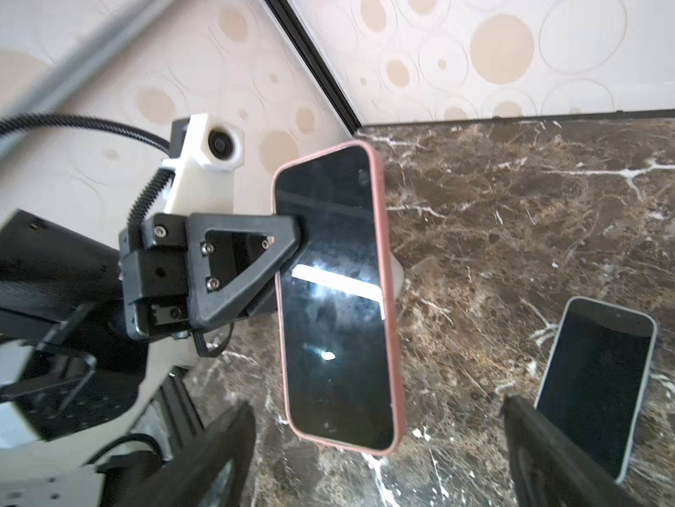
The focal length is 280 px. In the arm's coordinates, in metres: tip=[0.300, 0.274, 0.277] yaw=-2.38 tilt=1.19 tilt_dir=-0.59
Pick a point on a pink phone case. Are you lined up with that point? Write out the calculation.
Pink phone case: pixel (384, 263)
Where the gripper would land if it went straight down: (509, 467)
Error right in the picture ≈ 0.000 m
Error up in the picture ≈ 0.062 m
Picture right, in the arm's axes = (cos(yaw), sin(yaw)) = (cos(-2.38), sin(-2.38)) = (-0.724, -0.690)
Picture up, in the arm's axes = (-sin(yaw), cos(yaw)) = (0.690, -0.724)
Move = error right × picture right + error up × picture up = 0.000 × (-0.724, -0.690) + 0.062 × (0.690, -0.724) = (0.043, -0.045) m
Target = tip + move = (0.300, 0.274) + (0.043, -0.045) = (0.343, 0.229) m
Distance to move = √(0.043² + (-0.045)²) = 0.062 m
Lined up (within 0.02 m)? 0.062 ≥ 0.02, so no
